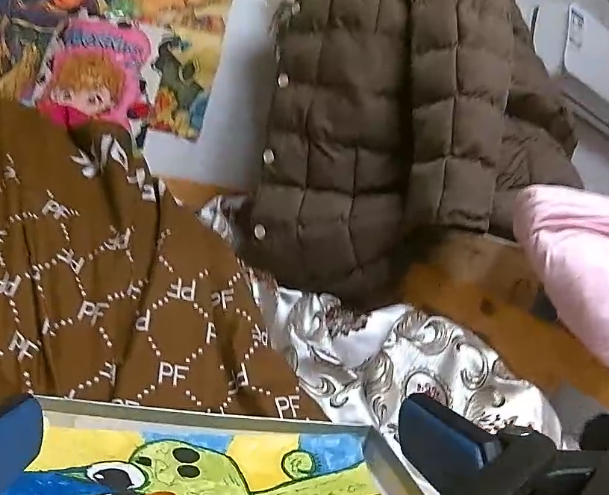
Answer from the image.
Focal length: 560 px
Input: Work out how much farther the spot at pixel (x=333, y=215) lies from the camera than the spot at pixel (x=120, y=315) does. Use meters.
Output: 0.295m
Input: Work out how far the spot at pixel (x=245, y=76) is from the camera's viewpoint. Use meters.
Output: 1.227m
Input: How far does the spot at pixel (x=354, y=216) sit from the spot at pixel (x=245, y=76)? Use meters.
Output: 0.525m
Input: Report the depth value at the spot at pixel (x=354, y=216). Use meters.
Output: 0.882m
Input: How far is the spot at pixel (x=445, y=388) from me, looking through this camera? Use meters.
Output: 0.655m
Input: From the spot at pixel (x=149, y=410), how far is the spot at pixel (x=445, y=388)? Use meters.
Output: 0.354m
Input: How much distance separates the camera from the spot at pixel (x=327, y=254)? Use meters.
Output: 0.895m
